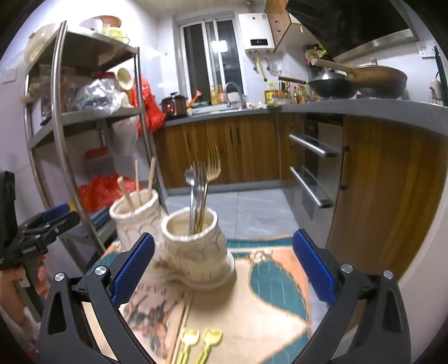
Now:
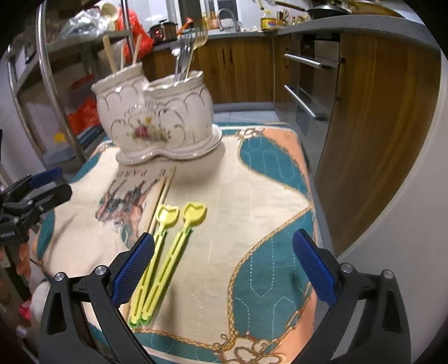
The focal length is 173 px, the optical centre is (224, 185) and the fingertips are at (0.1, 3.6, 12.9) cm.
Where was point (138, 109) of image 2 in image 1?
[158, 246]
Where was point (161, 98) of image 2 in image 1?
[181, 246]
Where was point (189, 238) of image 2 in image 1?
[209, 357]
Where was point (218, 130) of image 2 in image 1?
[231, 258]
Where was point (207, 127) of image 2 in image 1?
[222, 265]
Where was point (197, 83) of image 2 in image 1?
[214, 233]
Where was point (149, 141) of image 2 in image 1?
[168, 270]
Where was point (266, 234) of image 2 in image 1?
[269, 353]
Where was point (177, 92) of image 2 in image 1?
[196, 244]
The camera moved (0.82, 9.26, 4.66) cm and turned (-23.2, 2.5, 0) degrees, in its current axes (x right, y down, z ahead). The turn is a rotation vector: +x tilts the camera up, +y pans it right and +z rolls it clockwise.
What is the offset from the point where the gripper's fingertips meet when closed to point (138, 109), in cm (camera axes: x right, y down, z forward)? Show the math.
In image 1: (158, 246)
Lens distortion: too large to triangulate
Depth by eye: about 18.7 cm
Right of the camera: about -11.1 cm
Down from the camera: about -9.7 cm
From the fingertips = (right, down, depth) - fingertips = (-11.1, -9.7, 18.7) - (0.1, 3.6, 12.9) = (-11.2, -13.3, 5.8) cm
Between the fingers? no
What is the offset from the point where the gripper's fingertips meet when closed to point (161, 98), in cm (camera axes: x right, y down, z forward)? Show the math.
In image 1: (181, 246)
Lens distortion: too large to triangulate
Depth by eye: about 17.3 cm
Right of the camera: about -7.3 cm
Down from the camera: about -10.1 cm
From the fingertips = (right, down, depth) - fingertips = (-7.3, -10.1, 17.3) - (0.1, 3.6, 12.9) = (-7.4, -13.7, 4.4) cm
Between the fingers? no
